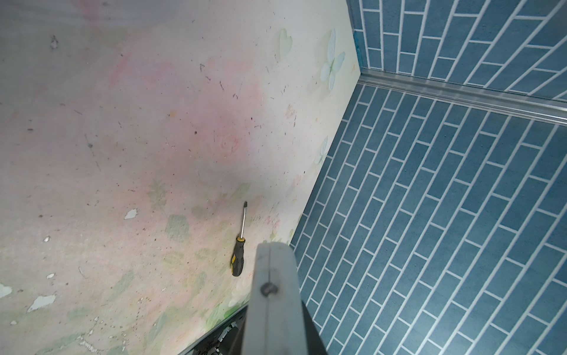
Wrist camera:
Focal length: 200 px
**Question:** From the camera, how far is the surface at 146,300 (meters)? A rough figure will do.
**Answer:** In camera coordinates, the surface at 146,300 has a depth of 0.27 meters.

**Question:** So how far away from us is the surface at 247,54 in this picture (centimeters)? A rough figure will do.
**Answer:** Along the camera's viewing axis, the surface at 247,54 is 25 centimeters out.

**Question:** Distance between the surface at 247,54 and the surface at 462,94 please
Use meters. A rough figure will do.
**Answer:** Measured in 3D, the distance from the surface at 247,54 to the surface at 462,94 is 0.60 meters.

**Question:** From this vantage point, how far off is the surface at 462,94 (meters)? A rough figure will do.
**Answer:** The surface at 462,94 lies at roughly 0.52 meters from the camera.

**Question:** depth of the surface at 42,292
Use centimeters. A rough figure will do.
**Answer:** The camera sees the surface at 42,292 at a depth of 17 centimeters.

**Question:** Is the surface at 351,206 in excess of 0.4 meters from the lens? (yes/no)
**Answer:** Yes.

